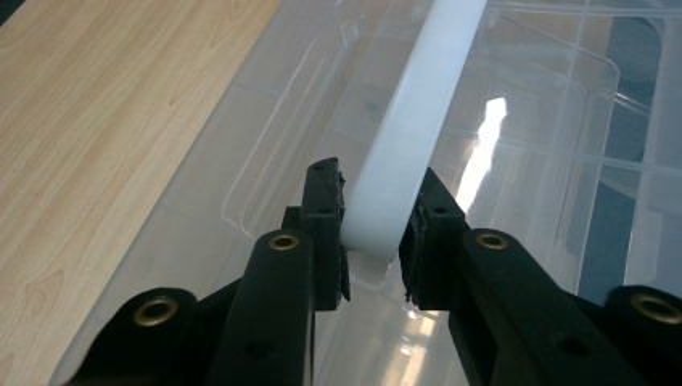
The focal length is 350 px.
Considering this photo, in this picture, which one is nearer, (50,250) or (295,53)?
(50,250)

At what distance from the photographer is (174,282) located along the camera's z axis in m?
0.296

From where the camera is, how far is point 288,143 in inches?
13.48

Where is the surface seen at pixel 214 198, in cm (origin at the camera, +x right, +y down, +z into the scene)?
(-11.4, 0.6, 31.9)

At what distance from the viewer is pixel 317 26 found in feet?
1.263

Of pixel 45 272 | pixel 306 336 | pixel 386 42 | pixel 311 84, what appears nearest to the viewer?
pixel 306 336

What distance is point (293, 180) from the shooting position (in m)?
0.333

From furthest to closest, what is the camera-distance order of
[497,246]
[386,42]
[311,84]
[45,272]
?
[386,42]
[311,84]
[45,272]
[497,246]

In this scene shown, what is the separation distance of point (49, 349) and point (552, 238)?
0.419 m

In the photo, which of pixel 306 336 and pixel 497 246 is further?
pixel 497 246

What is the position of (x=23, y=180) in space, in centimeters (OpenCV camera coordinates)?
(-27.6, -1.0, 30.2)

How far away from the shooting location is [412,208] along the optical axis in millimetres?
87

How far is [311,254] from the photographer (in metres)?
0.074

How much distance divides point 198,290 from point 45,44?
0.286 metres

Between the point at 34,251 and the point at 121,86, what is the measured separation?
166 mm

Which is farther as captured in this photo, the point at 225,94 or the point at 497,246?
the point at 225,94

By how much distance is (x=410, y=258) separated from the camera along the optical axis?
8.7 cm

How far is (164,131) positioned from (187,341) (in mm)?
319

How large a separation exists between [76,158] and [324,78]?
246mm

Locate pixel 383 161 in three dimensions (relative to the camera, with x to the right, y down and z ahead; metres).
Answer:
(0.011, -0.008, 0.090)

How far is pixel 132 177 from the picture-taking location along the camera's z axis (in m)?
0.314

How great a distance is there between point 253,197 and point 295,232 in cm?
25.3

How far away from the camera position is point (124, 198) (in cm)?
30.8
